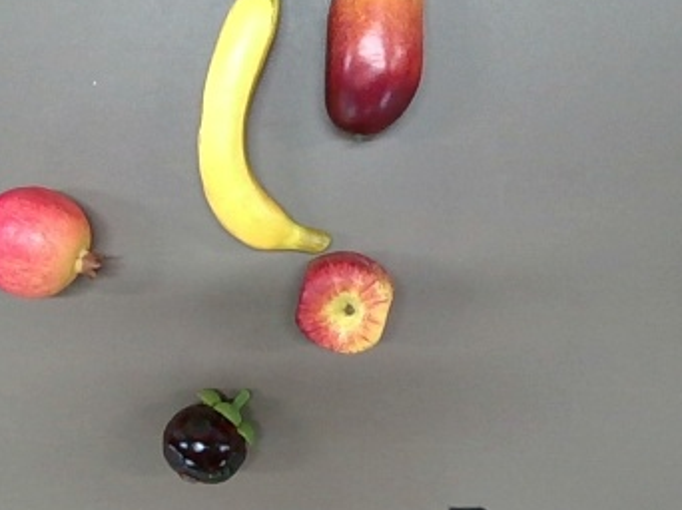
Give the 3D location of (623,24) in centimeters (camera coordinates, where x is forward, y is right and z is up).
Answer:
(55.0, 19.5, 16.0)

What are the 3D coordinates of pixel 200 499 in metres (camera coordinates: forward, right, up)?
(0.606, -0.112, -0.193)

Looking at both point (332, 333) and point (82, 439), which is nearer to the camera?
point (332, 333)

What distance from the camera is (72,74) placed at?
0.536m

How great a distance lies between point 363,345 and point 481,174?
0.506 ft

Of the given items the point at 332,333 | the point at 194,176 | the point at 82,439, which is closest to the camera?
the point at 332,333

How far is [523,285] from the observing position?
1.915 ft

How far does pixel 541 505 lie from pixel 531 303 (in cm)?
16.3

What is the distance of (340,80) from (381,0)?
2.19 inches

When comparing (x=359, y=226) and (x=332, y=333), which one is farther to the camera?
(x=359, y=226)

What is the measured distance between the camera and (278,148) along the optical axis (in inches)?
21.83

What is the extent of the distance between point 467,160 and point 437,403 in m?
0.185

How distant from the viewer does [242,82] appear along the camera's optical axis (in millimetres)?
504

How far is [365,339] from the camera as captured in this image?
515 mm

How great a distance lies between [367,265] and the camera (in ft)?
1.713

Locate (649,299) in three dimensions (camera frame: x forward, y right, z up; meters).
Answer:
(0.590, 0.225, -0.033)

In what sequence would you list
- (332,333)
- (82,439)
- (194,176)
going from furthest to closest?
(82,439) > (194,176) > (332,333)

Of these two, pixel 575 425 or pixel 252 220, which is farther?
pixel 575 425

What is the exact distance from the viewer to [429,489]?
61.3 cm

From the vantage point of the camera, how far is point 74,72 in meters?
0.536

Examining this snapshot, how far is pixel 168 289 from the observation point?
1.874ft

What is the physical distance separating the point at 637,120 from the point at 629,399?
0.686ft

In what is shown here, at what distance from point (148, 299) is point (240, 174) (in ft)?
0.419
